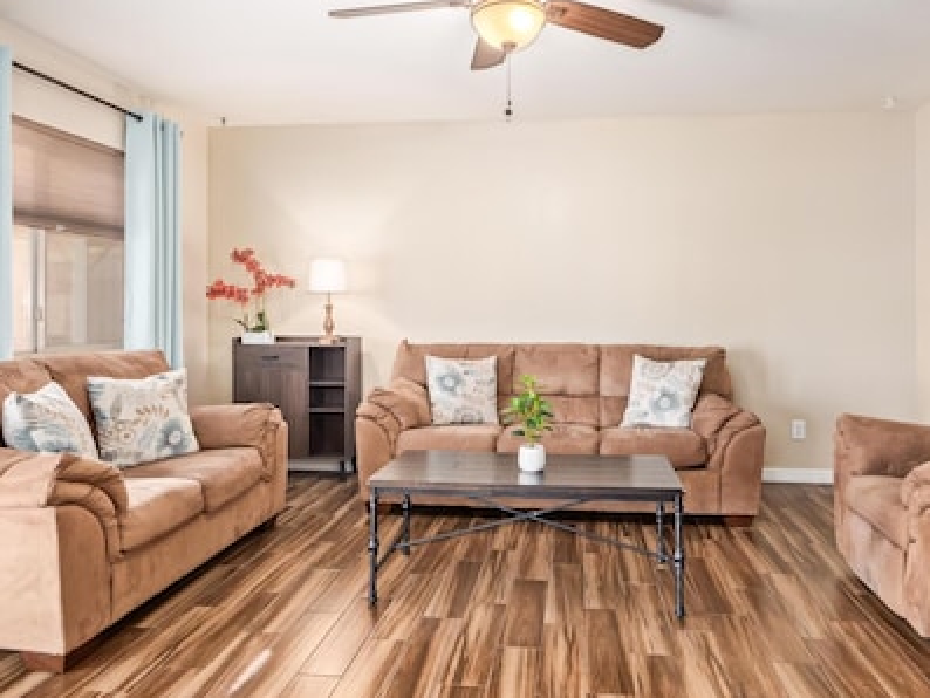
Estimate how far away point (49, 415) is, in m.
2.748
